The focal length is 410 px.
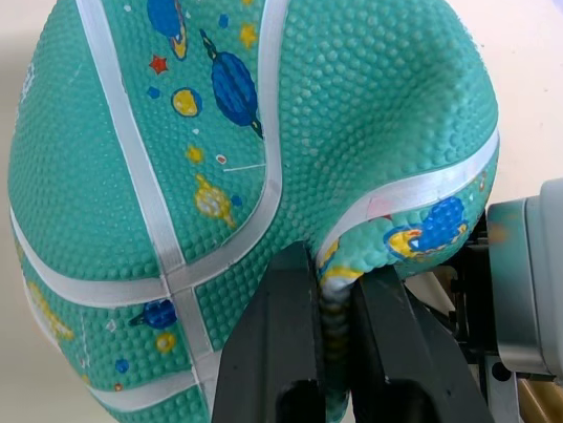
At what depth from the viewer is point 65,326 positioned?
0.326 ft

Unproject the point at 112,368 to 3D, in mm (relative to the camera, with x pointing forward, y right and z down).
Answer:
(97, -40, 37)

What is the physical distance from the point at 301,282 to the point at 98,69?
80 mm

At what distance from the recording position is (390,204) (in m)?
0.074

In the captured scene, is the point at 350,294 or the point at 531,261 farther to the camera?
the point at 531,261

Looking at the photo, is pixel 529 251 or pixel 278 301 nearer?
pixel 278 301

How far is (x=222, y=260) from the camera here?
9.9 centimetres

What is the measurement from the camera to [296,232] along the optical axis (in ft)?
0.314

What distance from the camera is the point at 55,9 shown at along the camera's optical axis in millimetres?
114

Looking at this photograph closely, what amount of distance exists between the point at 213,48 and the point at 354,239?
65 mm

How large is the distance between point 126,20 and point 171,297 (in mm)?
73

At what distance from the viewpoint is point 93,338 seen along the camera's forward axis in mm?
97

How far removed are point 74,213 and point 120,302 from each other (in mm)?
25

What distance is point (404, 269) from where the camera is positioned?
75 millimetres

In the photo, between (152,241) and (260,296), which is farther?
(152,241)

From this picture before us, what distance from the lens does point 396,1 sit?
80mm

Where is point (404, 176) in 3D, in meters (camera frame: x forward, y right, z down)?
(0.076, 0.023, -0.006)

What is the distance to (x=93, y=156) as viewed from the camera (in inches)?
4.09

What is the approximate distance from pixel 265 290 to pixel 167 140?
0.179 ft

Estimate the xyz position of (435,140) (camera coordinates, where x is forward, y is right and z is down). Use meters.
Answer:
(0.074, 0.028, -0.013)

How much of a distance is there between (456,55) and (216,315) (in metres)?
0.076
